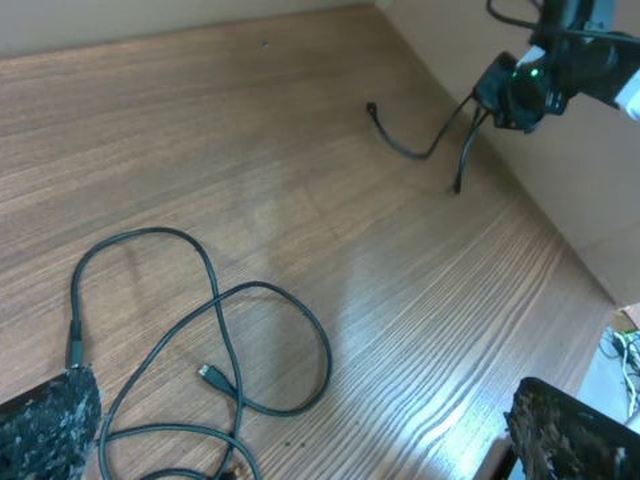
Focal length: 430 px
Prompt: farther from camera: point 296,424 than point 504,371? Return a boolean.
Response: False

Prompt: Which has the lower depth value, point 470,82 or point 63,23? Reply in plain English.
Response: Looks like point 63,23.

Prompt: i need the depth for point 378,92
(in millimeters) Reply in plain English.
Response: Looks like 780 mm.

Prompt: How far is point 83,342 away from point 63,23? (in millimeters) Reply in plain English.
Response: 370 mm

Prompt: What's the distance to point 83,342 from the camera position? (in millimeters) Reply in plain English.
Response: The depth is 391 mm.

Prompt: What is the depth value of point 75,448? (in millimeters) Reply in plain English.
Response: Roughly 85 mm.

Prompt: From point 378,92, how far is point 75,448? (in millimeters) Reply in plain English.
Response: It's about 776 mm.

